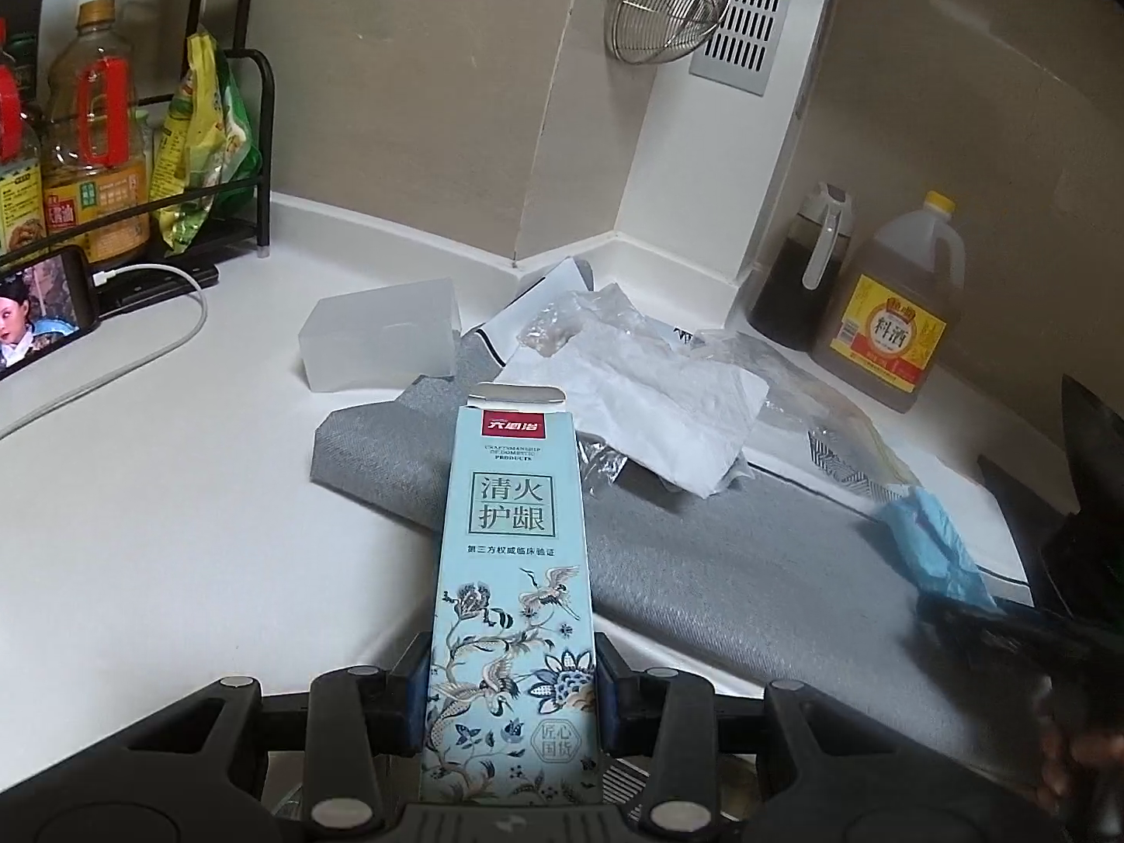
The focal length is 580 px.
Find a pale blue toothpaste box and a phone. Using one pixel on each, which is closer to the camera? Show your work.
Pale blue toothpaste box: pixel (511, 686), depth ≈ 12.3 cm
Phone: pixel (54, 315), depth ≈ 33.3 cm
Compare the depths: 12.3 < 33.3
Closer to the camera: pale blue toothpaste box
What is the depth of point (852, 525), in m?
0.351
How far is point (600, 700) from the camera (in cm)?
11.8
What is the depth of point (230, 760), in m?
0.069
